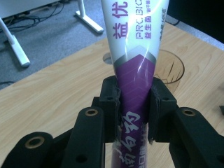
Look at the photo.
1. between the purple-and-white toothpaste tube at column 135, row 66 and the point at column 31, row 45 which is further from camera
The point at column 31, row 45 is further.
2. Please report the distance between the lens and the point at column 35, row 36.
That's 1.53 metres.
3. need distance the point at column 35, row 36 to the point at column 5, row 67
Straight line: 0.44 metres.
4. How far does the camera sit from the point at column 106, row 61?
Its depth is about 0.40 metres.
5. Say whether the point at column 102, row 14 is located less than 2.4 metres from the camera that shot this. Return a boolean.
true
6. Measure the point at column 106, row 61 to the purple-and-white toothpaste tube at column 135, row 66, straight line.
Best guess: 0.32 metres.
